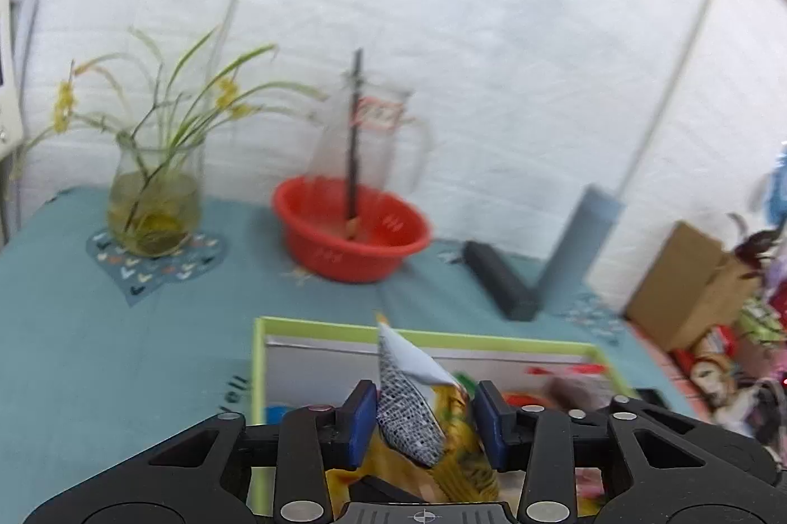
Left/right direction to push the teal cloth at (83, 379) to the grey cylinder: right.
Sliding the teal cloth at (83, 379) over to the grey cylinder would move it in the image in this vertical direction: up.
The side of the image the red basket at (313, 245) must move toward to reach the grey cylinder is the right.
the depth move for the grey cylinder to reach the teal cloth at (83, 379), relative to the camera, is closer
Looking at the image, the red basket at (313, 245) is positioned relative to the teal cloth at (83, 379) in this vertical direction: up.
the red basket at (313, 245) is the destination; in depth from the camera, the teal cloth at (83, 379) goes farther
